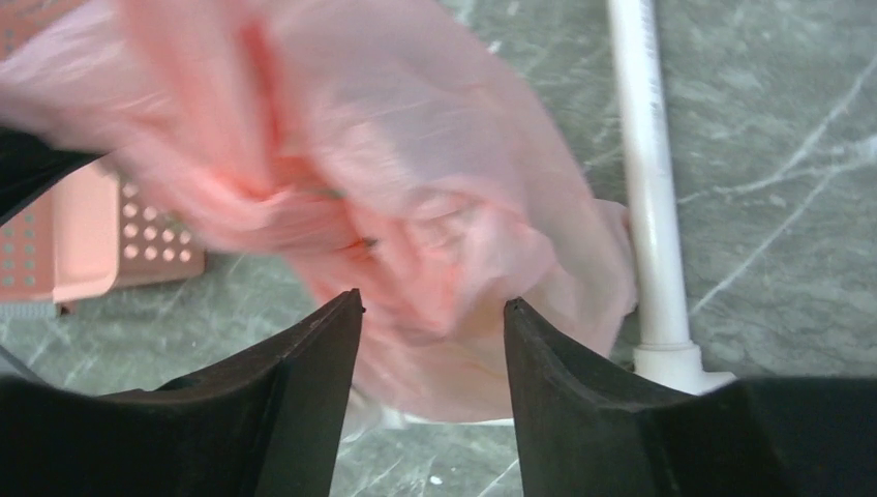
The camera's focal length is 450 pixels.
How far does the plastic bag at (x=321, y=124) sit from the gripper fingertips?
About 0.065 m
